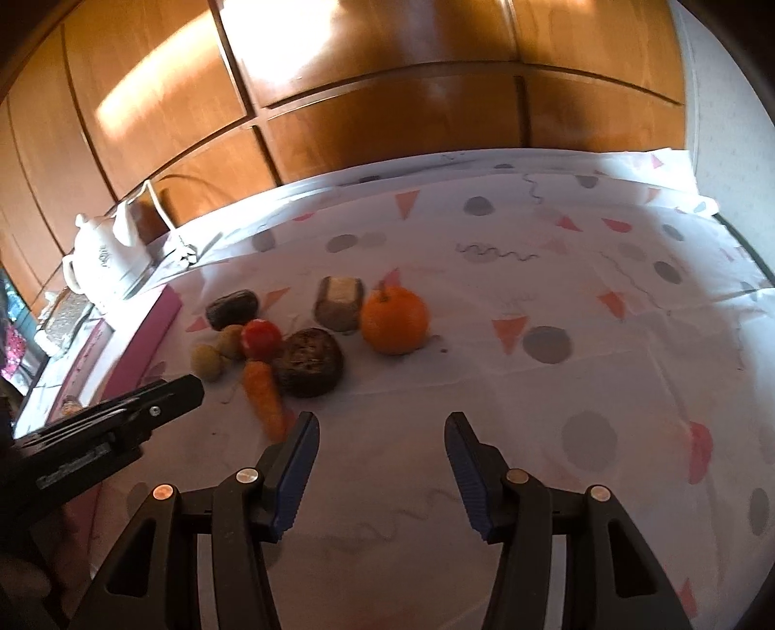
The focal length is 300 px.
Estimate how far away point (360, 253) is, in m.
0.26
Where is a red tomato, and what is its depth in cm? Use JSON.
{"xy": [262, 338], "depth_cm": 18.3}
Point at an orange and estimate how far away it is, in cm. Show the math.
Pixel: (394, 316)
Endpoints: (360, 317), (428, 323)
Span in pixels = sqrt((428 - 360)**2 + (323 - 317)**2) = 68 px
Real span ~ 3.8 cm
Depth = focal length * real span / span in pixels = 300 * 3.8 / 68 = 16.8 cm
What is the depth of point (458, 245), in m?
0.24
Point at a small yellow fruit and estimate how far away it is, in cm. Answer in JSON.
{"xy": [206, 359], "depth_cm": 18.2}
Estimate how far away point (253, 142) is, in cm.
35.7
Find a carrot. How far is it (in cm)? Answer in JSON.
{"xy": [259, 385], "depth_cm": 16.0}
